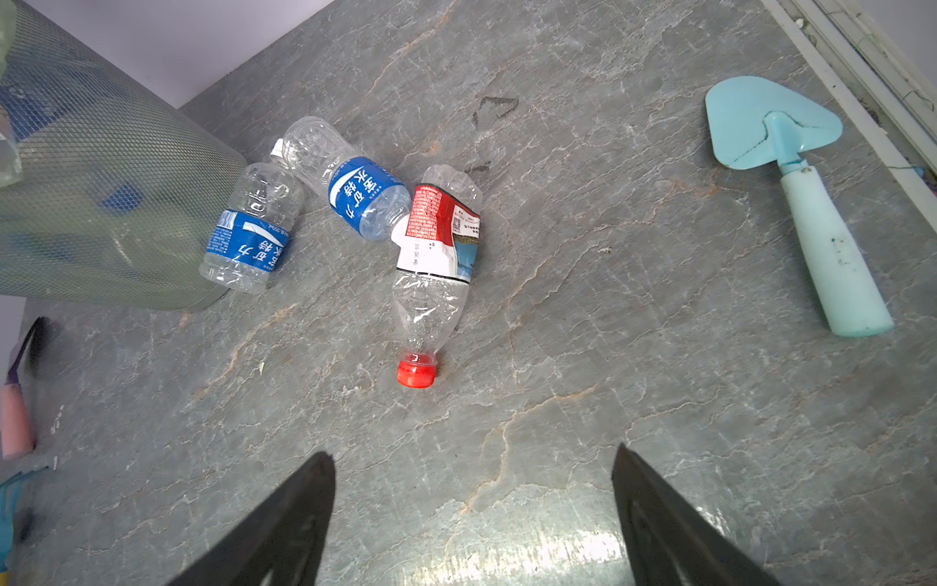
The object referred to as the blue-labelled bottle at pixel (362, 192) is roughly 5.4 in long.
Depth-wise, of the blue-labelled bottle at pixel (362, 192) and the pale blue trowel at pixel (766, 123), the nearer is the pale blue trowel.
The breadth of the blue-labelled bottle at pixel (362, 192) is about 2.1 in.
